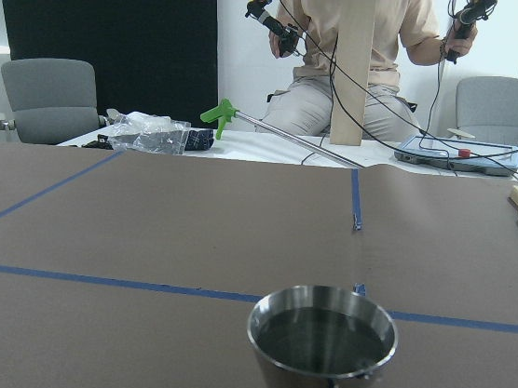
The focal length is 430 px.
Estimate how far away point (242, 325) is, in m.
0.324
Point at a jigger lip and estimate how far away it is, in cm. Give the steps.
Location: (363, 372)
Edge pixels: (247, 329), (396, 335)
Size in pixels = √((396 − 247)² + (335 − 329)²) = 149 px
Real size ≈ 4.8 cm
Depth = focal length × real size / size in pixels = 430 × 4.8 / 149 = 13.9 cm
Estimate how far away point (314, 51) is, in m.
1.669
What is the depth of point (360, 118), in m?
1.256
